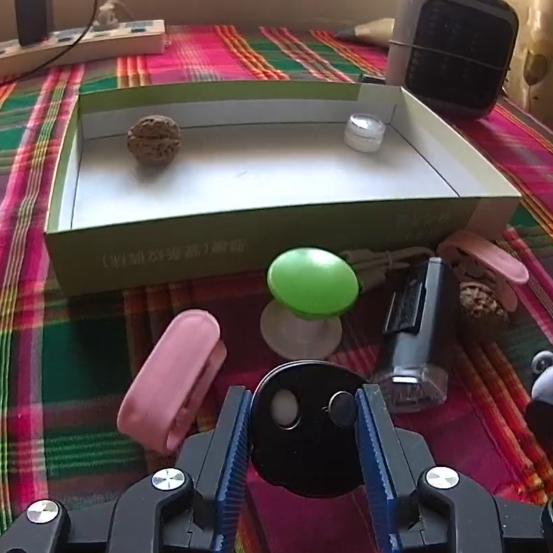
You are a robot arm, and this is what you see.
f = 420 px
the walnut at pixel (155, 137)-the green knob at pixel (311, 283) closer to camera ... green knob
the green knob at pixel (311, 283) width estimate (cm) ... 3.3
